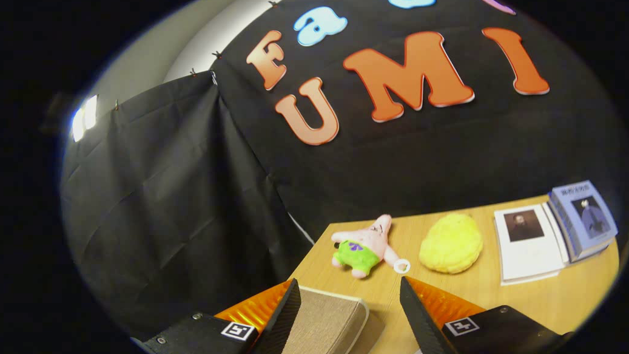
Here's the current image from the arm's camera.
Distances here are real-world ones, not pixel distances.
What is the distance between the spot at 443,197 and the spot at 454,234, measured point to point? roughly 366 mm
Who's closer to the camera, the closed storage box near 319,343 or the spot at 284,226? the closed storage box near 319,343
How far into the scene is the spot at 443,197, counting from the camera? roughly 656 mm
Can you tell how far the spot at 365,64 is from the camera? roughly 581 mm
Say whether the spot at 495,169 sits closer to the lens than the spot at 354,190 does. yes
